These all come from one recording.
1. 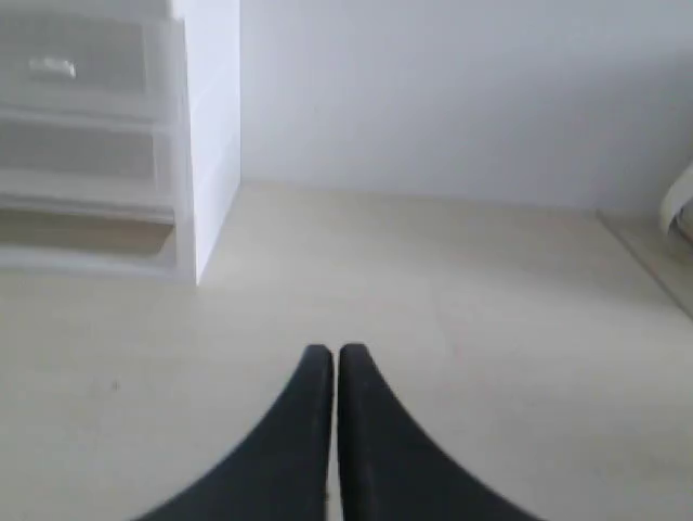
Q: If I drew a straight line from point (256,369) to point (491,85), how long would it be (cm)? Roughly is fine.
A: 43cm.
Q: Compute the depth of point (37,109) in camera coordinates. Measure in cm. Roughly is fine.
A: 40cm.
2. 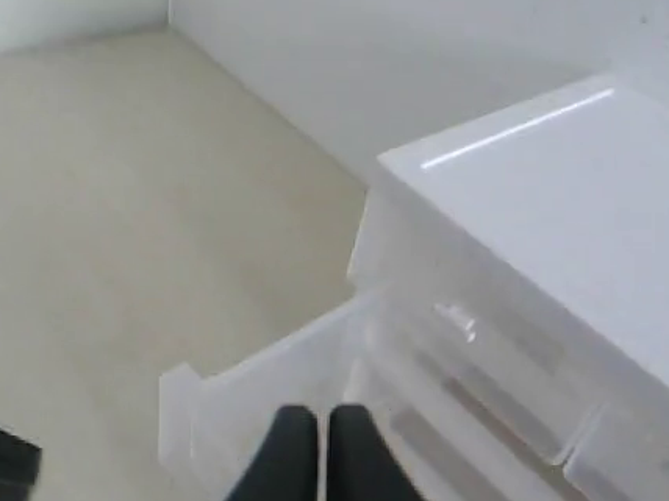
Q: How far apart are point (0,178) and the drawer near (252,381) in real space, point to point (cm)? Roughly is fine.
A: 44cm.
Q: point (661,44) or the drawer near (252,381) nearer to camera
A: The drawer near (252,381).
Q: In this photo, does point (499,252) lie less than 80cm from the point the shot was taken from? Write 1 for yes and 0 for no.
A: 1
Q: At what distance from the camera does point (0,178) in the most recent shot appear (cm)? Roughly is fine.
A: 75cm.
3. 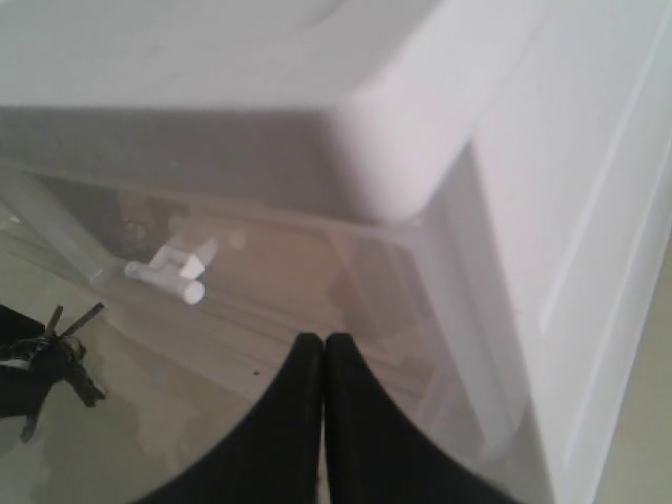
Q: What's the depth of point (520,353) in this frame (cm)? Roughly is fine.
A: 12cm.
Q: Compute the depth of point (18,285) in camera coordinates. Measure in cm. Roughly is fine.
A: 53cm.
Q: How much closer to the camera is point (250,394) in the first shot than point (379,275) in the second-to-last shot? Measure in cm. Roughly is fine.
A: 13cm.
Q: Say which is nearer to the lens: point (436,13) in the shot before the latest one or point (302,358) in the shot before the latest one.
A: Point (302,358) in the shot before the latest one.
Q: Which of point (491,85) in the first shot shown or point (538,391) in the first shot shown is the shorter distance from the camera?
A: Point (538,391) in the first shot shown.
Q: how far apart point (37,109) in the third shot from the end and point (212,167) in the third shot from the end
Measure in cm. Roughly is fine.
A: 15cm.
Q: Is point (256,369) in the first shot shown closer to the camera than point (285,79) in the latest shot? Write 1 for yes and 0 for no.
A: 0
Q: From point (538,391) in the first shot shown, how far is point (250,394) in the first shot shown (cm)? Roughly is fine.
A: 20cm.
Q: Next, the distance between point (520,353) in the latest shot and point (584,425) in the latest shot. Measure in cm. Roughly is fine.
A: 9cm.
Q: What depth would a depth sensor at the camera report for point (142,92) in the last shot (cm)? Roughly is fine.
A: 9cm.
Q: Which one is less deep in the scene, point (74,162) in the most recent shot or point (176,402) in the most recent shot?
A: Point (74,162) in the most recent shot.
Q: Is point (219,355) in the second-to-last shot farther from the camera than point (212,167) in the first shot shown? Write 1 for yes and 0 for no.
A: 1
